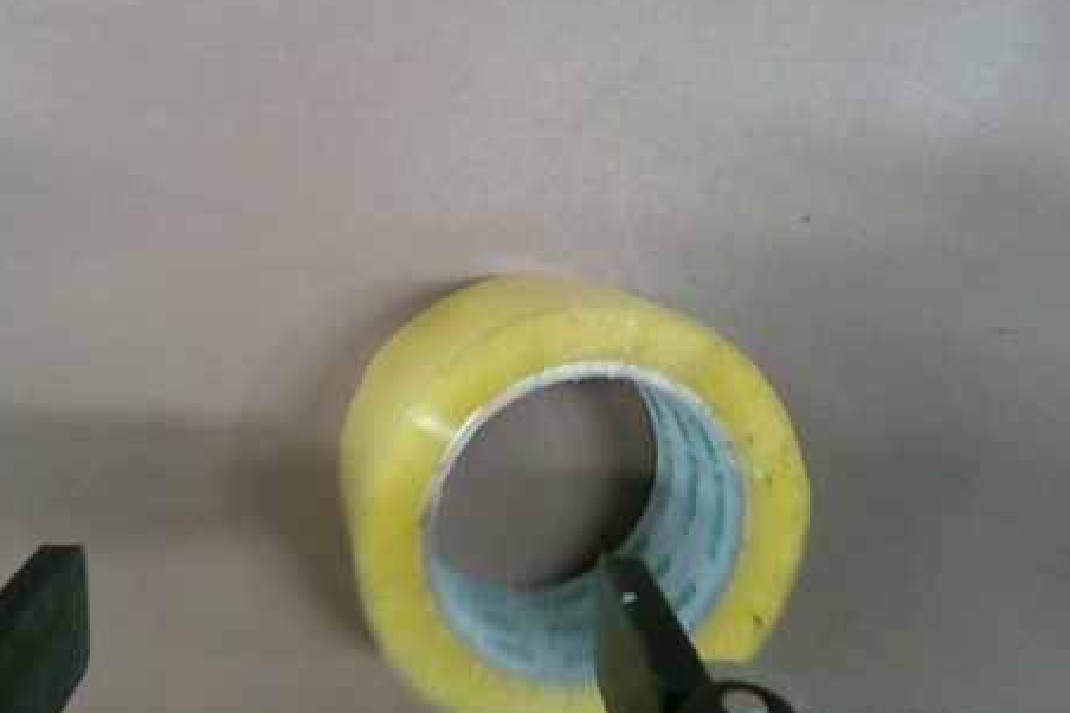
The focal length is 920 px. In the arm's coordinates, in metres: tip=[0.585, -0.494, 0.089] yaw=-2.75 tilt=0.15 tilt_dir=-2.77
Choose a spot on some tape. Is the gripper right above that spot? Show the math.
Tape: at (495, 654)
Where the gripper would land: (315, 463)
Error right in the picture ≈ 0.037 m
Error up in the picture ≈ -0.030 m
Picture right, in the arm's axes = (cos(yaw), sin(yaw)) = (cos(-2.75), sin(-2.75)) = (-0.924, -0.382)
Picture up, in the arm's axes = (-sin(yaw), cos(yaw)) = (0.382, -0.924)
Move = error right × picture right + error up × picture up = 0.037 × (-0.924, -0.382) + (-0.030) × (0.382, -0.924) = (-0.046, 0.014) m
Target = tip + move = (0.585, -0.494) + (-0.046, 0.014) = (0.539, -0.480) m
Distance to move = √((-0.046)² + 0.014²) = 0.048 m
Lined up (within 0.02 m)? 0.048 ≥ 0.02, so no
